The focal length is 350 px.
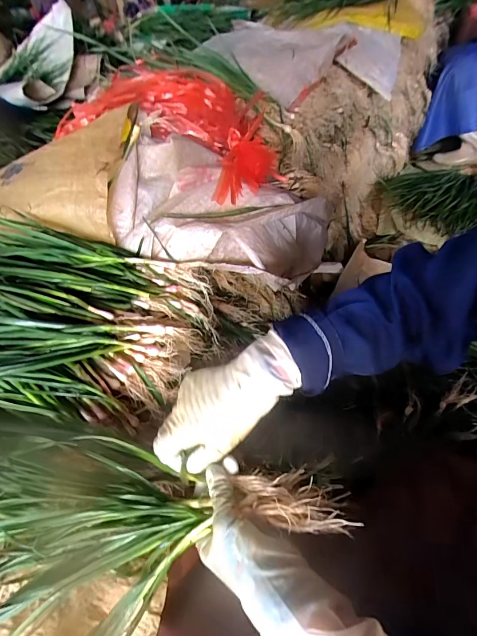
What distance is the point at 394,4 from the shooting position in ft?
4.43

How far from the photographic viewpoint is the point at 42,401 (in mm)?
448

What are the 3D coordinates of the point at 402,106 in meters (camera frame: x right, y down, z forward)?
(0.694, -0.897, 1.494)

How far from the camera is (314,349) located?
0.34 m

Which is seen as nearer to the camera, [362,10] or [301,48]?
[301,48]

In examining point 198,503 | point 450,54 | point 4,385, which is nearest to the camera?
point 198,503

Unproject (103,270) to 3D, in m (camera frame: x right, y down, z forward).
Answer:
(-0.213, -0.075, 0.558)

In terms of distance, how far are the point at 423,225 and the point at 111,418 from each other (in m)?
1.36

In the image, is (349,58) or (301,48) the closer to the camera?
(301,48)

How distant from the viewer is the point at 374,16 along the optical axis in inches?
47.60

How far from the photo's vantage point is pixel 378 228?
1.42 metres

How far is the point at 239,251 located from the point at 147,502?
412 mm

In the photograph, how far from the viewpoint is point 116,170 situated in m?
0.59

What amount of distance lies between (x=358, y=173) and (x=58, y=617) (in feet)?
4.19

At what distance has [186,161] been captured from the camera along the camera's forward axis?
603 millimetres

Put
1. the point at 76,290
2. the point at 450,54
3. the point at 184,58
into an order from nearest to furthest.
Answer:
1. the point at 76,290
2. the point at 184,58
3. the point at 450,54

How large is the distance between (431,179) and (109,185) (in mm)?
1488

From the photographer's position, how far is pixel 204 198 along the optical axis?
580mm

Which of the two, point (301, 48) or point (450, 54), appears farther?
point (450, 54)

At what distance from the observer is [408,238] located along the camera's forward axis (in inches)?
53.40

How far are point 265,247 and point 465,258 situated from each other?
374 millimetres

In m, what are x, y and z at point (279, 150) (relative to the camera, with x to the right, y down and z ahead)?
(0.093, -0.376, 0.794)

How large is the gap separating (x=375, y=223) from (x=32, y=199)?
4.208 ft
